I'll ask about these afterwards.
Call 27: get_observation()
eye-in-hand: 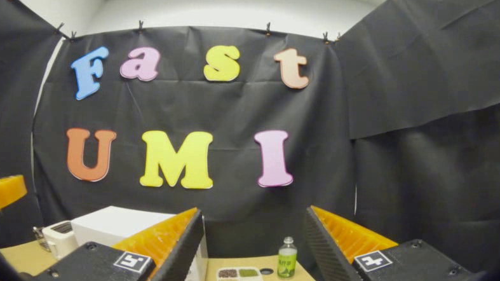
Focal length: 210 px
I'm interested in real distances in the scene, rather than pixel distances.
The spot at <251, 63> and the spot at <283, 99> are 28.0 cm apart.
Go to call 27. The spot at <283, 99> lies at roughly 99.9 cm from the camera.
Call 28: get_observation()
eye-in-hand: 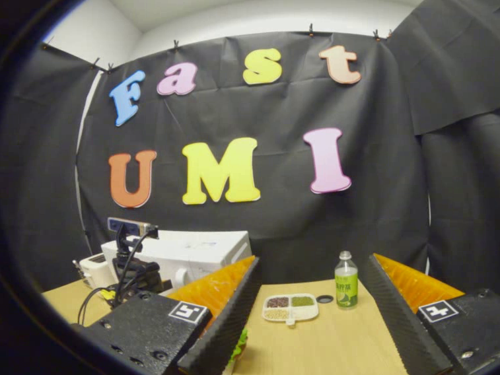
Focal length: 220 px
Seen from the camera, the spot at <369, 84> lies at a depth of 71.9 cm.
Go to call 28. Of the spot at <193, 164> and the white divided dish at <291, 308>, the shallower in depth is the white divided dish at <291, 308>.
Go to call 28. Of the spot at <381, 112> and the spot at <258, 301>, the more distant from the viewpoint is the spot at <381, 112>.
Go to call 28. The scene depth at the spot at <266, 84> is 85.7 cm.
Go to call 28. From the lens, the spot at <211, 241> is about 63.4 cm away.
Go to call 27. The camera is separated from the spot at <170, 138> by 90.5 cm.
